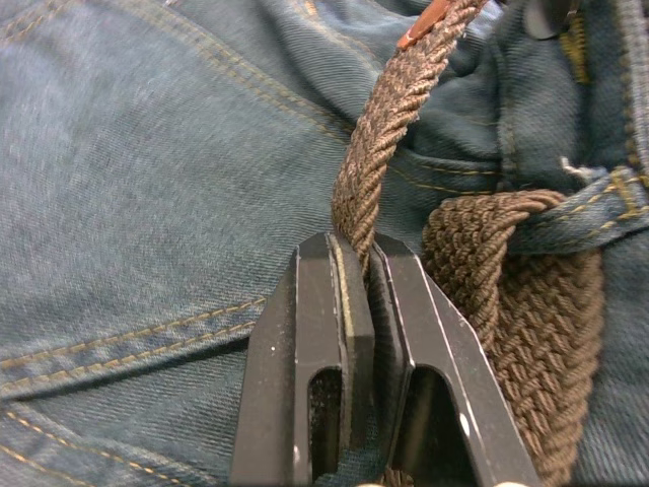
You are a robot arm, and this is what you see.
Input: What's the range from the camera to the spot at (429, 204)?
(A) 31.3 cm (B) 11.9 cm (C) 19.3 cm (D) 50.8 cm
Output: (B) 11.9 cm
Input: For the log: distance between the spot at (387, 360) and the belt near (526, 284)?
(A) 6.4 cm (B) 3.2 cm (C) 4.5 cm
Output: (C) 4.5 cm
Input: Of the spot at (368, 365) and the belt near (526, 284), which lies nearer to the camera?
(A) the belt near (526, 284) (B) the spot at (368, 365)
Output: (B) the spot at (368, 365)
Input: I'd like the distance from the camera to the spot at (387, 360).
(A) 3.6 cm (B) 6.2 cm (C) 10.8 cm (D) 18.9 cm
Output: (B) 6.2 cm
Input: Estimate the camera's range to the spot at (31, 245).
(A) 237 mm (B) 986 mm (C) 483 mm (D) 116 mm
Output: (D) 116 mm
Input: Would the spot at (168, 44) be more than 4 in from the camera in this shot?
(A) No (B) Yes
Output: (B) Yes
